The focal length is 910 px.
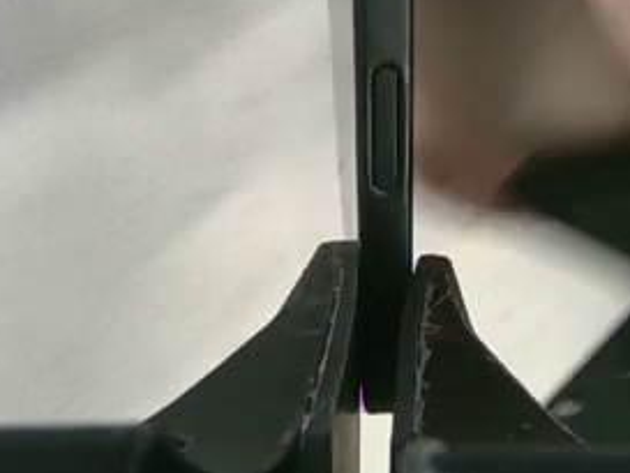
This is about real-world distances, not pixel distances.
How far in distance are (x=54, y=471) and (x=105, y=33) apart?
21.2 cm

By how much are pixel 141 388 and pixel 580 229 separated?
5.97 inches

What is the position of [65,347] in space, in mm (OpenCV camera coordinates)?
(-65, 29, 251)

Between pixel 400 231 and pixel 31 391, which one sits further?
pixel 31 391

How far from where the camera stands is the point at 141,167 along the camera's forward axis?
25.0cm

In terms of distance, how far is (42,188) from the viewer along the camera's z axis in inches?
9.27

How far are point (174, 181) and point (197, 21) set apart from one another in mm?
44

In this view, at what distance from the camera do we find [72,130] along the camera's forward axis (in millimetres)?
236

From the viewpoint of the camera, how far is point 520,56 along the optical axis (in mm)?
144

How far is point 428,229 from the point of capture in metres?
0.323

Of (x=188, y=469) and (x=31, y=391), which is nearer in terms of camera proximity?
(x=188, y=469)

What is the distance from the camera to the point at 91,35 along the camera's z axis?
0.233m

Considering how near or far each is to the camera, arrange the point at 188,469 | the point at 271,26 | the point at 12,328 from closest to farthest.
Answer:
1. the point at 188,469
2. the point at 12,328
3. the point at 271,26

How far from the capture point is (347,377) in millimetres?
96

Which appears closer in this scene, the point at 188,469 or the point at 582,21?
the point at 188,469

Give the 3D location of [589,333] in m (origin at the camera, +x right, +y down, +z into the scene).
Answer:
(0.124, 0.044, 0.402)

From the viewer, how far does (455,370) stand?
94 mm

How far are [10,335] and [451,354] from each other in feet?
0.558

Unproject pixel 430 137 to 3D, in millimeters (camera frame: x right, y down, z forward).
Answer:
(22, -19, 171)

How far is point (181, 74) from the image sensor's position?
25.0cm

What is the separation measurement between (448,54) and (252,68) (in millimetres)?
118

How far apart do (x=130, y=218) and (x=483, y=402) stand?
181 millimetres

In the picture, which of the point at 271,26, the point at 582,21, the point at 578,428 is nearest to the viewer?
the point at 582,21
